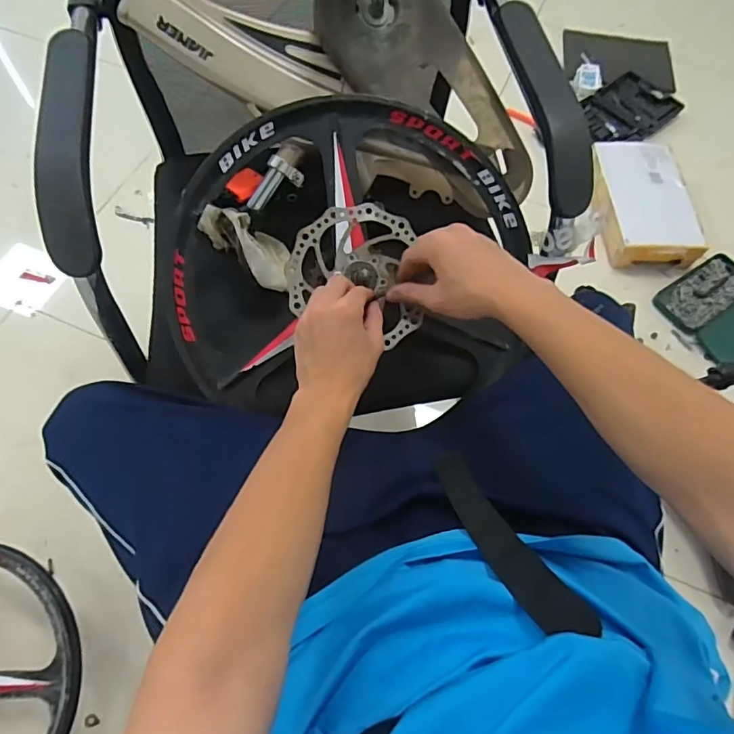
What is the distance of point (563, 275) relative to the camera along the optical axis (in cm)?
123.8

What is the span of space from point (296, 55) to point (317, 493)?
525mm

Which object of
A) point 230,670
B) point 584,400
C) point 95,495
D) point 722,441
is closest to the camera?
point 230,670

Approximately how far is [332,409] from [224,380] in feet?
0.64

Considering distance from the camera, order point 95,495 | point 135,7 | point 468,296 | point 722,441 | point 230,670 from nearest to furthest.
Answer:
1. point 230,670
2. point 722,441
3. point 468,296
4. point 95,495
5. point 135,7

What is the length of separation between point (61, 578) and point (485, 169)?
970 millimetres

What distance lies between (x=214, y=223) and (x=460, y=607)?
20.32 inches

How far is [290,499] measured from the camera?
0.35m

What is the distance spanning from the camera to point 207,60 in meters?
0.59

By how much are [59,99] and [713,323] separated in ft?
4.48

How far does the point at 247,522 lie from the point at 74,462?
0.28 metres

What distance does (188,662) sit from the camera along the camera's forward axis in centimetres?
25.8

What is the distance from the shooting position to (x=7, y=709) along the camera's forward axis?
0.85 m

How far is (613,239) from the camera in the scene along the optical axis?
1.25 metres

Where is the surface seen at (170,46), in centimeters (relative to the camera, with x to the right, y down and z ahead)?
(-22.5, -36.7, 58.3)

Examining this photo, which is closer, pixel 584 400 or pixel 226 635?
pixel 226 635

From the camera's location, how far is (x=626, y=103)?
1.50m

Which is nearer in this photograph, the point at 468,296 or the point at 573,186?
the point at 468,296

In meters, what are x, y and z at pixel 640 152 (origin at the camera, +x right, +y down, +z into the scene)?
(0.691, -0.542, 1.284)

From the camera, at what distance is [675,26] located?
188.2 cm

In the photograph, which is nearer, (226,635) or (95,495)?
(226,635)

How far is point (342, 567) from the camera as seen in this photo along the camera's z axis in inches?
16.97

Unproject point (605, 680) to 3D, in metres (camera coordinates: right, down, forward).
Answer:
(0.136, 0.179, 0.290)
